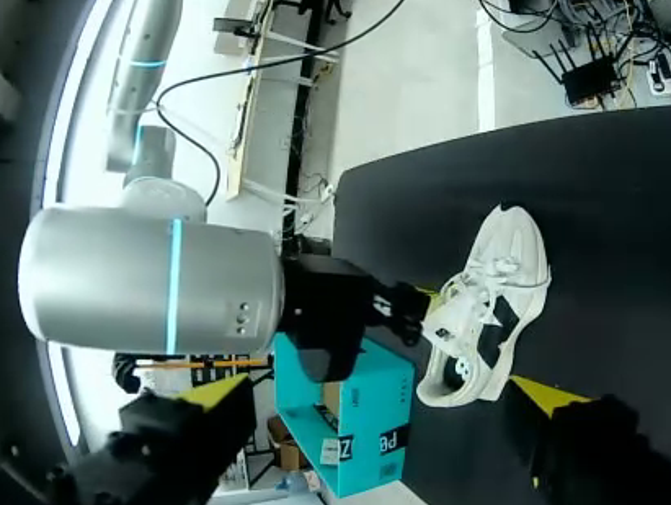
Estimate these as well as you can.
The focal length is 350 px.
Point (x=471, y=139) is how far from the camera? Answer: 19.9 inches.
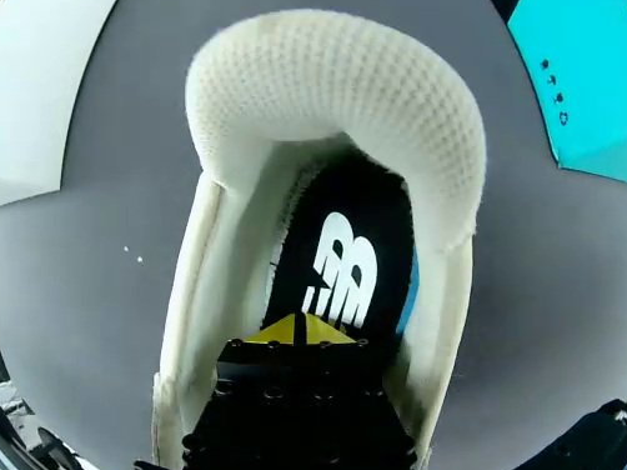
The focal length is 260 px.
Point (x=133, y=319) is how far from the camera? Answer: 5.9 inches.
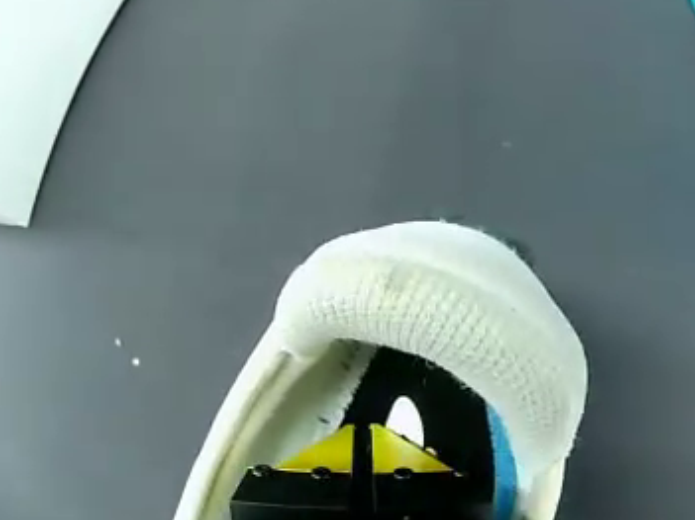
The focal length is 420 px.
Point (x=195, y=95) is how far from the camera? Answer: 8.0 inches.
